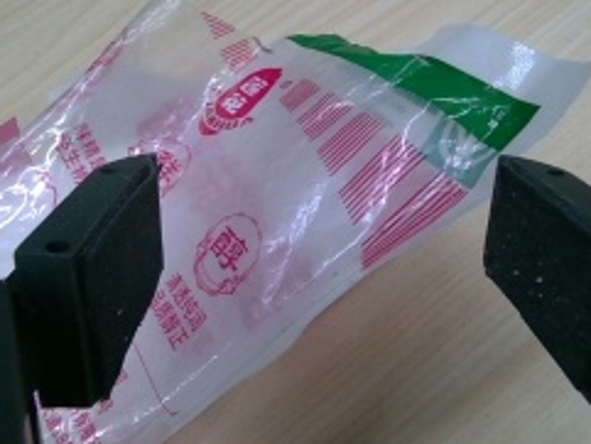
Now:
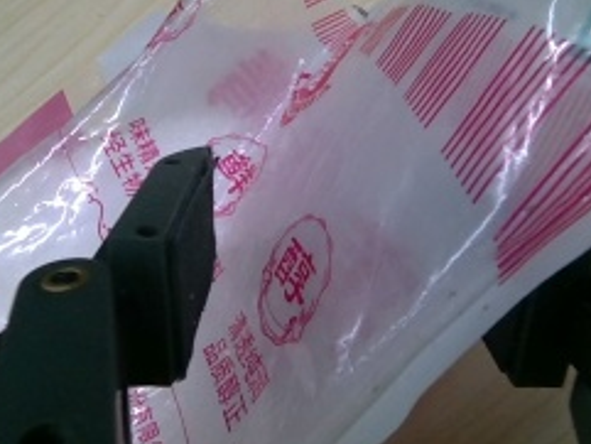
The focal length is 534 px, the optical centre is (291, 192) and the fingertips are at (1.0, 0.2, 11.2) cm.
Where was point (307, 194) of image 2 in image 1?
[238, 197]
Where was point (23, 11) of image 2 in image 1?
out of view
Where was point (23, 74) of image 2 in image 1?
out of view
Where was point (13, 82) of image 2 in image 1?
out of view
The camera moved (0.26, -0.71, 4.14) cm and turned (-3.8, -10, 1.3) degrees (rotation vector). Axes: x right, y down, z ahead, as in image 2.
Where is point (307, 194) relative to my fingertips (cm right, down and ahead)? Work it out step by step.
Same point in image 1: (238, 197)
Lens distortion: small
With the camera's turn undone = (238, 197) rotated by (3.8, 10, -1.3) degrees = (331, 162)
Shift in y = 162 - 194 = -32 px
Pixels from centre = 162 - 192 = -30 px
Depth = (focal length × move down - pixels from centre × move ahead) / shift = (534 × (-0.71) - (-30) × 4.14) / (-32) = (-379.14 - (-124.2)) / (-32) = -254.94 / (-32) = 8.0 cm
Right of the camera = (x - centre x) × depth / focal length = (307 - 291) × 8.0 / 534 = 0.2 cm
Down from the camera = (y - centre y) × depth / focal length = (194 - 192) × 8.0 / 534 = 0.0 cm
Offset = (right, down, depth) - fingertips = (0.2, 0.0, 8.0) - (1.0, 0.2, 11.2) = (-0.8, -0.2, -3.2) cm
Is that point where the fingertips would close? maybe
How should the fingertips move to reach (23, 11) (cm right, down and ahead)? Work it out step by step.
Same point in image 1: out of view, so can't triangulate
Depth ≈ 24.6 cm
Right of the camera ≈ -12.5 cm
Down from the camera ≈ -8.4 cm
Offset = (right, down, depth) - fingertips = (-12.5, -8.4, 24.6) - (1.0, 0.2, 11.2) = (-13.5, -8.6, 13.4) cm
Is that point where the fingertips would close? no
